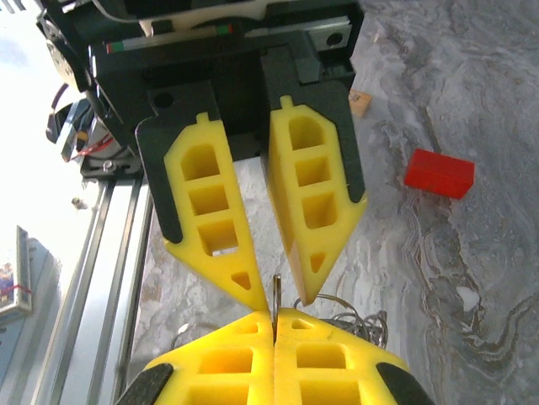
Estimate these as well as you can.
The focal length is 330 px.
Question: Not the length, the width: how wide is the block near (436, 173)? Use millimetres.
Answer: approximately 40 millimetres

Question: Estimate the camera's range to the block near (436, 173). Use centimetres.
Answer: approximately 32.8 centimetres

